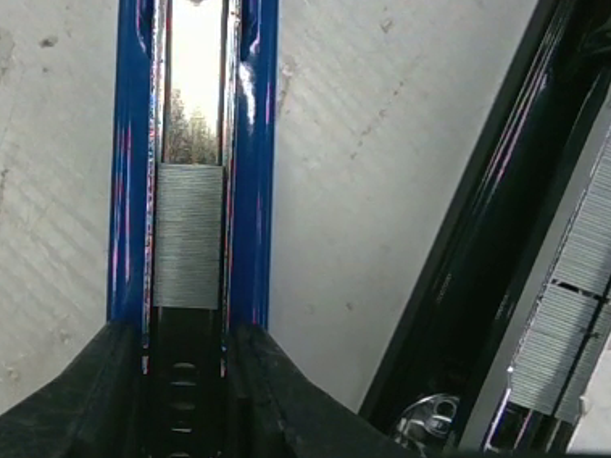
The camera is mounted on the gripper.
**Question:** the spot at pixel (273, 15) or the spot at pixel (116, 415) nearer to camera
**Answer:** spot at pixel (116, 415)

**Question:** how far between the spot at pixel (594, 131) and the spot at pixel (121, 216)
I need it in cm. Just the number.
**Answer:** 9.1

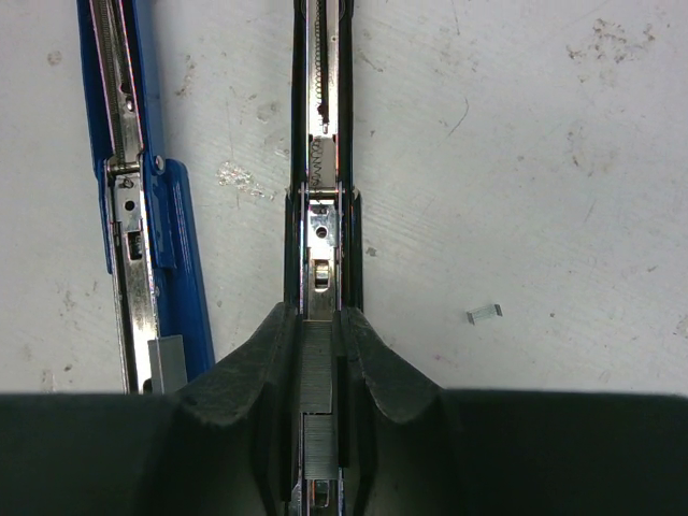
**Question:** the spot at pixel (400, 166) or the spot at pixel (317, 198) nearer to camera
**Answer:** spot at pixel (317, 198)

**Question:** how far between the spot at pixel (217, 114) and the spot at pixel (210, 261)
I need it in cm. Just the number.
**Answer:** 6.5

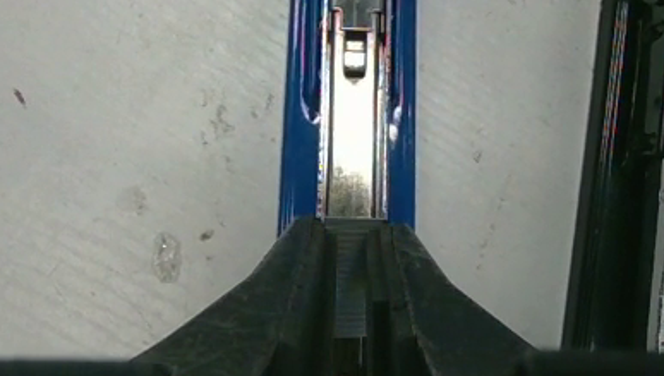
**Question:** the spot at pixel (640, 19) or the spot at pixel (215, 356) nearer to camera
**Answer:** spot at pixel (215, 356)

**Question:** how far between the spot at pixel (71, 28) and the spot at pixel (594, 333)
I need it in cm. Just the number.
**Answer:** 15.4

